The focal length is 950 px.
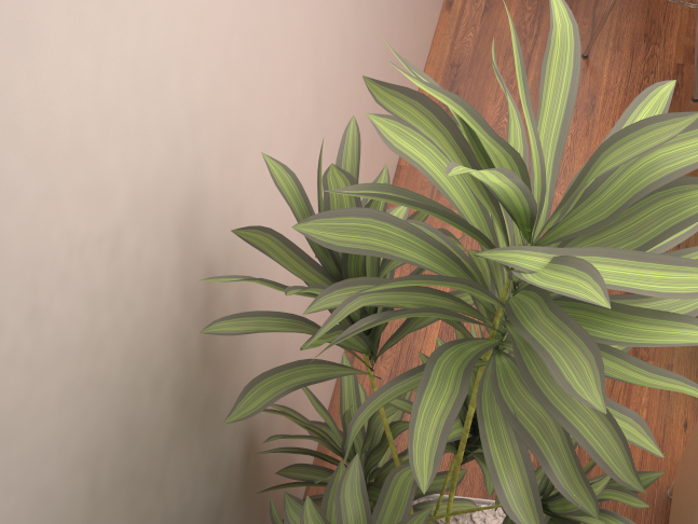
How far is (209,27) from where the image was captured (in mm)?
1837

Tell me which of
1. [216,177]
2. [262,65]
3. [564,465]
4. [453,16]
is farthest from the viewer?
[453,16]

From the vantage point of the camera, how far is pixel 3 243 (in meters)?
1.32

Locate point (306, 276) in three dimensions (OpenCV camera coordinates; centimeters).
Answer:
(-8, 3, 175)

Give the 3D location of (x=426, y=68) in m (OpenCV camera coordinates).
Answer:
(0.30, -0.74, 3.68)

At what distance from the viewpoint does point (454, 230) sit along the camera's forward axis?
3298mm

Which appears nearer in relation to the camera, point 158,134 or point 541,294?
point 541,294

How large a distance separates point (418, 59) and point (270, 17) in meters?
1.52

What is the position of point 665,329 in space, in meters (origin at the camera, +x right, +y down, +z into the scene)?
(0.38, 0.08, 1.14)

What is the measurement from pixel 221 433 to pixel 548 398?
3.66ft

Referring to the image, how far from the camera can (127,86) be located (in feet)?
5.18

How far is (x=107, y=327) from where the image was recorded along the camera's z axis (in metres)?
1.62

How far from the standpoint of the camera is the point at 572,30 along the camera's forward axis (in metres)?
1.17

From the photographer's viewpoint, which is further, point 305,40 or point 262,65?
point 305,40

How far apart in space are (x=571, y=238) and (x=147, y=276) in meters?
0.82

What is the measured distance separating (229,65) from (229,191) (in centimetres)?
26

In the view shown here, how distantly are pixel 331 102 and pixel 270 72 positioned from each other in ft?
1.58

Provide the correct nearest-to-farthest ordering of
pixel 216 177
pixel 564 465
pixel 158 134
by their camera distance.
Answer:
pixel 564 465 < pixel 158 134 < pixel 216 177

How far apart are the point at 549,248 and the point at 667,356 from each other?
1961 millimetres

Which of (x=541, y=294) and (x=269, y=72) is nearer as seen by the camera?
(x=541, y=294)

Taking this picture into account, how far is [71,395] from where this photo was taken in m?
1.54

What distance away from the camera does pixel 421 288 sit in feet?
4.57

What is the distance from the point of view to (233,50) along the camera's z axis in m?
1.96
